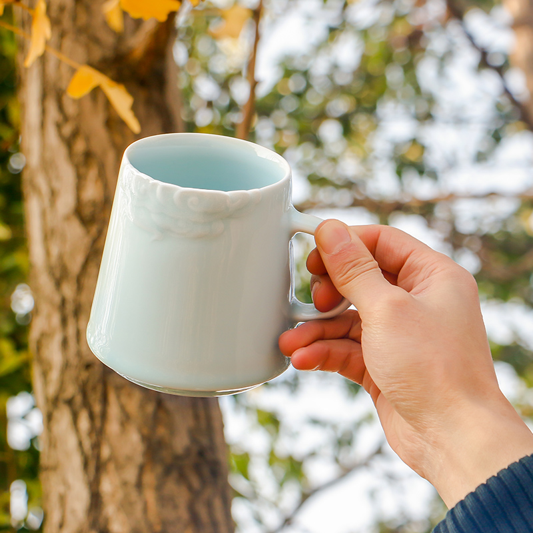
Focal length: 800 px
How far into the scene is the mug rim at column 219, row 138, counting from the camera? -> roughly 38.8 cm
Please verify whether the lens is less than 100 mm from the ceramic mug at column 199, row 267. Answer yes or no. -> no
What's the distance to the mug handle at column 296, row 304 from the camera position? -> roughly 38.3 cm
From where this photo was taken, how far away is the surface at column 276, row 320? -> roughly 36.0 cm
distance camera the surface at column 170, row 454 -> roughly 47.8 cm
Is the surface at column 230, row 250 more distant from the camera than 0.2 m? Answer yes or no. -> yes
